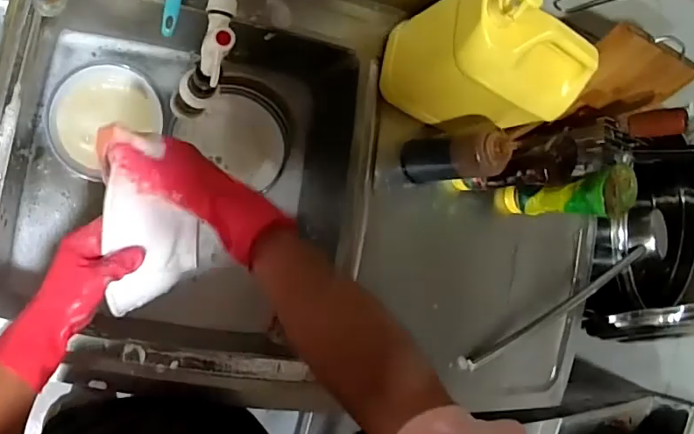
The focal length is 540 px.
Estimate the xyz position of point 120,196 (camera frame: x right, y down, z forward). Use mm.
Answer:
(-229, -19, 512)

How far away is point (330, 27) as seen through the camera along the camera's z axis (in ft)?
2.567

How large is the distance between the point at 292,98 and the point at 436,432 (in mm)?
693

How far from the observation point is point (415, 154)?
820mm

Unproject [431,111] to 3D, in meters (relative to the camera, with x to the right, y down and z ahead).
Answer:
(0.129, -0.146, 0.776)

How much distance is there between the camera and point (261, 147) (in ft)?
3.092

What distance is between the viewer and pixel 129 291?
540 mm

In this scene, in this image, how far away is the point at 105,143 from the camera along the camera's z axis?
0.517 metres

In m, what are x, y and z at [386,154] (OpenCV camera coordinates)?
(0.060, -0.090, 0.797)

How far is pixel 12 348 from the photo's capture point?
414 mm

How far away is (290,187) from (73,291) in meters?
0.527

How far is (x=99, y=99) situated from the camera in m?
0.785

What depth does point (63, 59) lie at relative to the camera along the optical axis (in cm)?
75.8

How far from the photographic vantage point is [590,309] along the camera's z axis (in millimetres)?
1112
